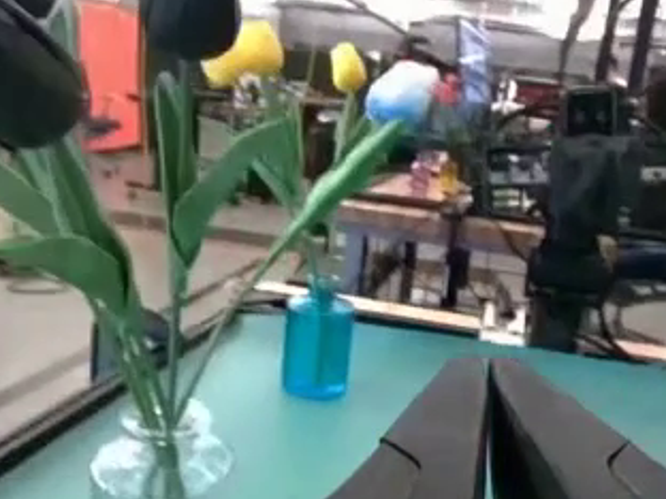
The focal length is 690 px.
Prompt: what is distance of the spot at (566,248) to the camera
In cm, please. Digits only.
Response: 69.7

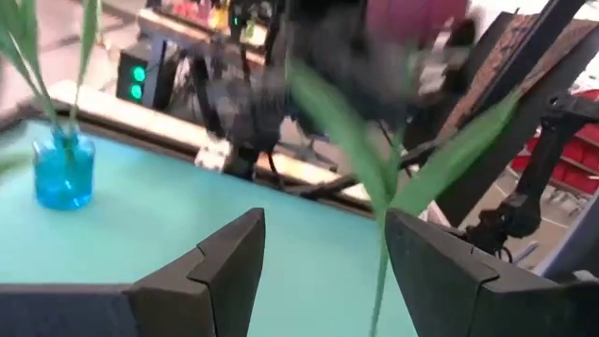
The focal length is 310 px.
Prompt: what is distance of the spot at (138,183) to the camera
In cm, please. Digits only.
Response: 49.2

